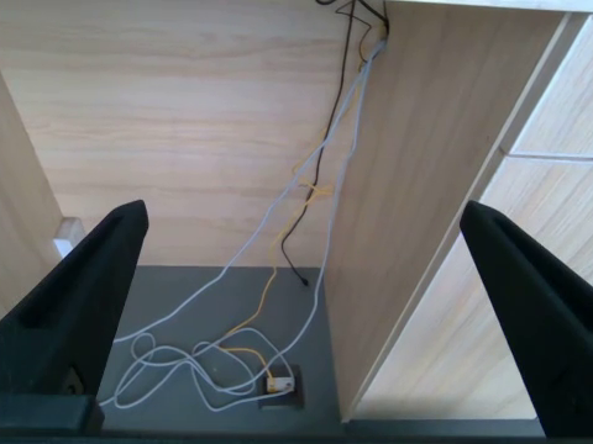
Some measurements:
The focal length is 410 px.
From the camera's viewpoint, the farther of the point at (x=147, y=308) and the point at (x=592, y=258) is the point at (x=147, y=308).
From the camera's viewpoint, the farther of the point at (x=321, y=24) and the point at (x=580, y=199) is the point at (x=321, y=24).
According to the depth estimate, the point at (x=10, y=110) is 815 mm from the camera.
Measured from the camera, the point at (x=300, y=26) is 761 mm away.
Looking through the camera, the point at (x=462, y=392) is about 814 mm away.
